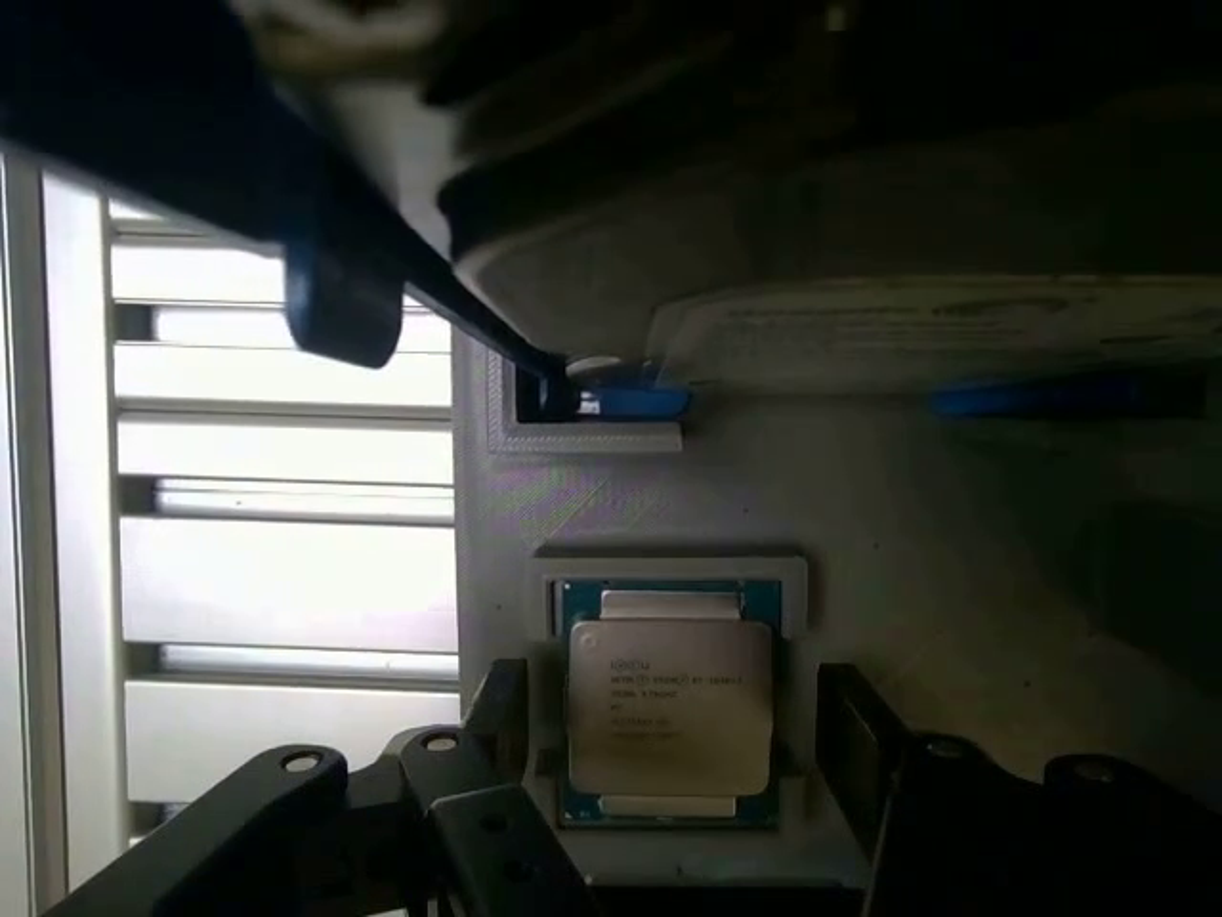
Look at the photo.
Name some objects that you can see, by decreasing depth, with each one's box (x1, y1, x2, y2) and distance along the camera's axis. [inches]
white louvered panel: [126, 680, 460, 802]; 7.0 in
white louvered panel: [120, 518, 456, 653]; 6.9 in
white louvered panel: [116, 413, 453, 485]; 6.9 in
white louvered panel: [115, 342, 451, 416]; 6.8 in
silver computer processor: [567, 615, 773, 799]; 6.1 in

